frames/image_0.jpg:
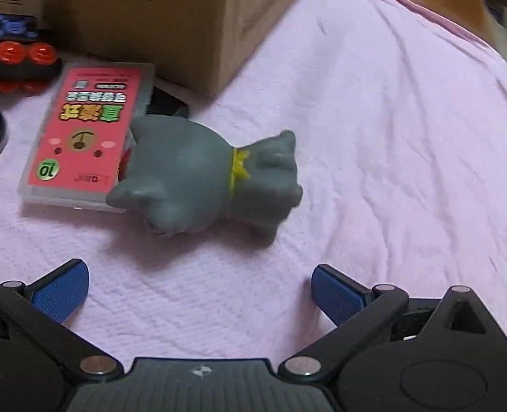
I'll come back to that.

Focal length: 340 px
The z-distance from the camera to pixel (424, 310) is 8.6 cm.
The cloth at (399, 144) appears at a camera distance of 19.9 cm.
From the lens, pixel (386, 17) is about 26.8 cm away.
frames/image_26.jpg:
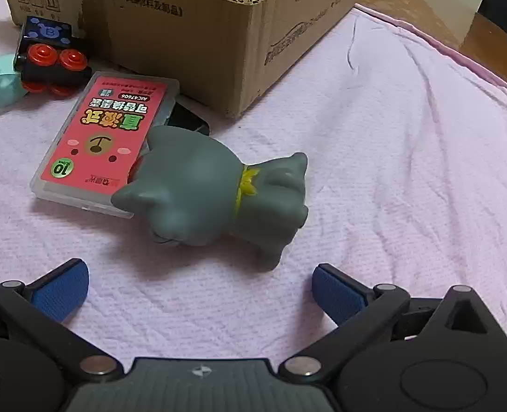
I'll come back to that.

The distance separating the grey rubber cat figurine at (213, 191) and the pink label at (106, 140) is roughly 6.9 cm.
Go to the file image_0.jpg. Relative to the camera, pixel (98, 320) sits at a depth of 13.5 cm.
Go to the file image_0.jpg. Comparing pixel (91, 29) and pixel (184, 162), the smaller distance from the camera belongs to pixel (184, 162).
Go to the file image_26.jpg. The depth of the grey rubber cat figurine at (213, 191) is 13.1 cm.
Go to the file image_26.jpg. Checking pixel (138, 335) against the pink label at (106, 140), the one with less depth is pixel (138, 335).
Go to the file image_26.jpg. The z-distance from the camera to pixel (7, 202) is 15.2 cm.
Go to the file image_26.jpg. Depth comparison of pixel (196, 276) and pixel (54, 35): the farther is pixel (54, 35).
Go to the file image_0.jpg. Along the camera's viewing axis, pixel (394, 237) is 17.1 cm out.
